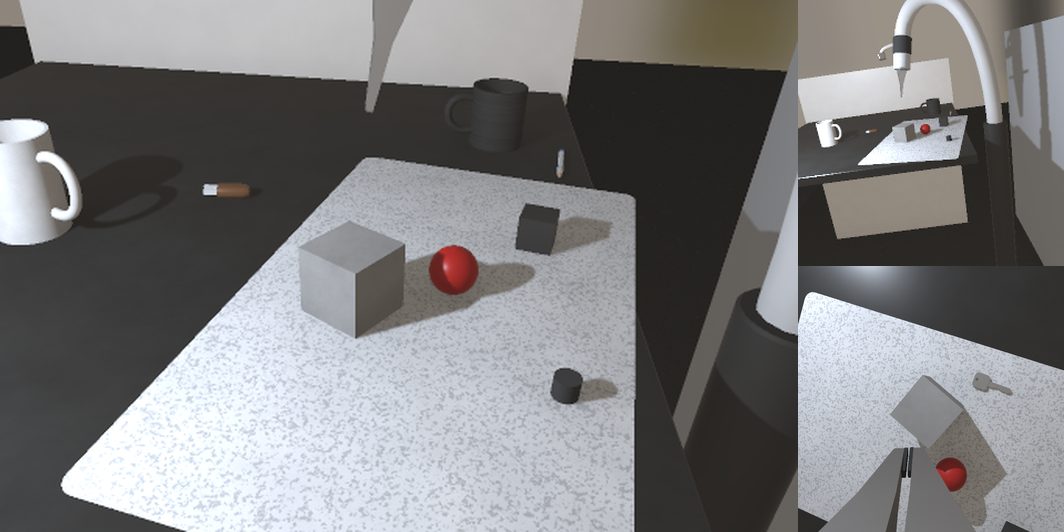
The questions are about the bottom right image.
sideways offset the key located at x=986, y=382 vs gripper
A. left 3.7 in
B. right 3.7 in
B
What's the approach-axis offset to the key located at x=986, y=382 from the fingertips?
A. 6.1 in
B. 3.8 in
A
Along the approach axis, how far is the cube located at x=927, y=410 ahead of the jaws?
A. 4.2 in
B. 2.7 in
A
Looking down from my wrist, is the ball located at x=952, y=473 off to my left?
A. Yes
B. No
B
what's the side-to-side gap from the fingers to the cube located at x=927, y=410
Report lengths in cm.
right 1.5 cm
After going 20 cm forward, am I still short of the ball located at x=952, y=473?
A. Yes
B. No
B
